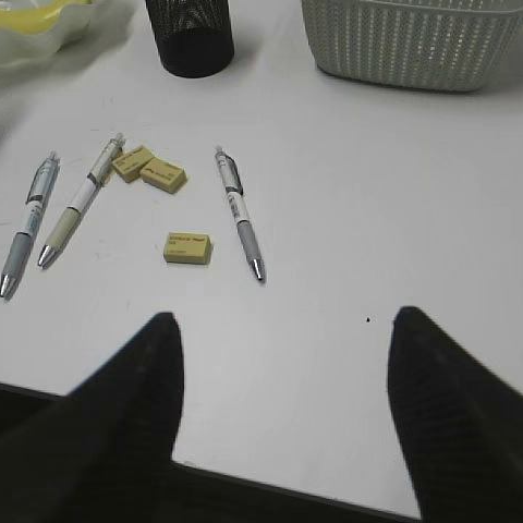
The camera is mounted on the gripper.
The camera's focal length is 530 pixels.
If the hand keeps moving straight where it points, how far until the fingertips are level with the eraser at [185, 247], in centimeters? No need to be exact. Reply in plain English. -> In the pointing direction, the distance still to close between the jaws and the eraser at [185, 247] is 25 centimeters.
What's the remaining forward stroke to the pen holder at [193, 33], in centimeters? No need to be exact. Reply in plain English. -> Ignoring sideways offset, the pen holder at [193, 33] is ahead of the fingertips along the gripper's axis by 42 centimeters.
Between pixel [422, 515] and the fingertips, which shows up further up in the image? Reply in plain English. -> The fingertips are further up in the image.
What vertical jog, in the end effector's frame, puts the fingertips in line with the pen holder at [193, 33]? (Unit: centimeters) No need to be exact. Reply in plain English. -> The gripper's vertical error to the pen holder at [193, 33], expressed in its own frame, is 4 centimeters up.
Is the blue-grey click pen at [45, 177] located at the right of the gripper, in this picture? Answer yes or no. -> no
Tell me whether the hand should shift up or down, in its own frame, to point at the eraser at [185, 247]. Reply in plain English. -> In the tool frame, pointing straight at the eraser at [185, 247] requires the gripper to move down.
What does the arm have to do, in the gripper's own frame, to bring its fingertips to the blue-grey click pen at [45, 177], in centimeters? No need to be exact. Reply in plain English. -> Using the gripper's own axes, the move from the fingertips to the blue-grey click pen at [45, 177] is 19 centimeters left, 6 centimeters down and 32 centimeters forward.
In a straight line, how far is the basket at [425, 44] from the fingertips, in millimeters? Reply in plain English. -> From the fingertips, the distance to the basket at [425, 44] comes to 393 millimeters.
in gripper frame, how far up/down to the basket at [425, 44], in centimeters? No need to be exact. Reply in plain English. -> The up/down move of the end effector in its own frame that lines it up with the basket at [425, 44] is 4 centimeters up.
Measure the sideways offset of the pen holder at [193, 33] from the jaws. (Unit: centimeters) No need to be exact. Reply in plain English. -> The arm's lateral step to align the jaws with the pen holder at [193, 33] is 8 centimeters left.
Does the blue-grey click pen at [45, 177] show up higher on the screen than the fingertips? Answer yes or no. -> Yes.
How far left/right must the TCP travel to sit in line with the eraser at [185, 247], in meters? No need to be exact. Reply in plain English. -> The lateral shift required before the jaws line up with the eraser at [185, 247] is 0.07 meters left.
